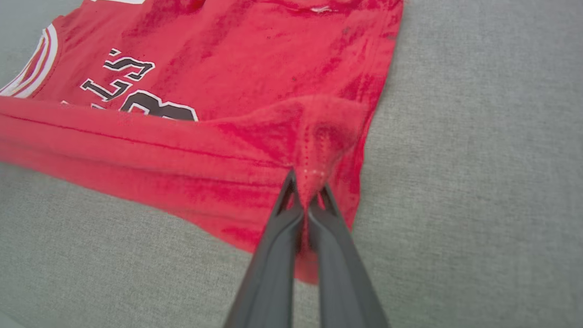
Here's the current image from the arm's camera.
Tell me if the surface at x=98, y=47 is beyond 10 centimetres from the camera. Format: JSON
Answer:
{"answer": true}
Any idea how far the surface at x=464, y=233 is from the surface at x=81, y=252 (cm)? A rough figure will do. Format: JSON
Answer:
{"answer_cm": 28}
Which of the surface at x=17, y=183 and the surface at x=452, y=260 is at the front, depth-wise? Format: JSON
Answer:
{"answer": "surface at x=452, y=260"}
